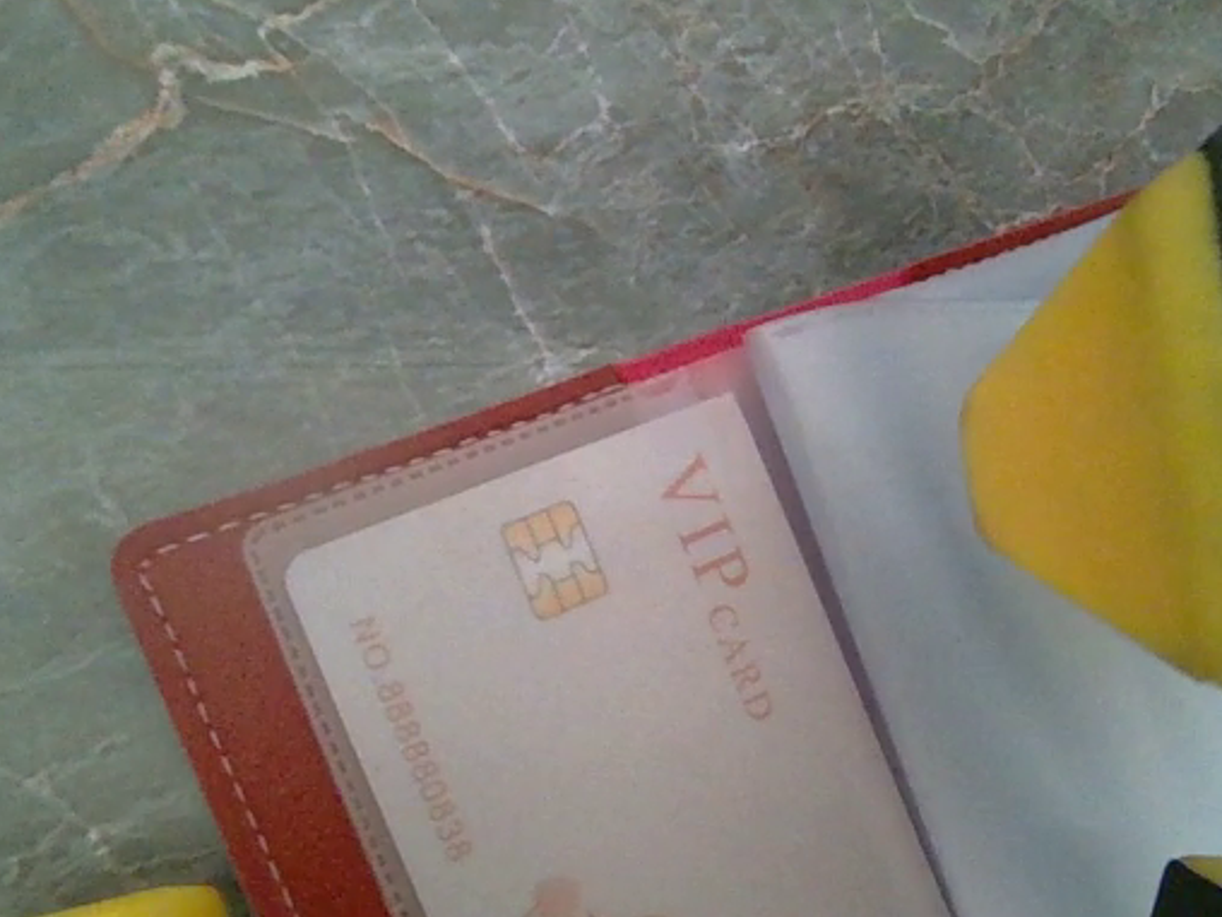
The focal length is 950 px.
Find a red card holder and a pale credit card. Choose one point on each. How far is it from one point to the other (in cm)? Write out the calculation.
Red card holder: at (193, 605), depth ≈ 9.8 cm
Pale credit card: at (588, 682), depth ≈ 10.4 cm
Gap in the image plane ≈ 4.2 cm
Depth gap = 10.4 − 9.8 = 0.6 cm
Straight-line distance = √(gap in the image plane² + depth gap²) = √(4.2² + 0.6²) = 4.2 cm
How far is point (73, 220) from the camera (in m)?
0.101
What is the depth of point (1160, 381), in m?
0.061
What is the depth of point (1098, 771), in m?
0.115
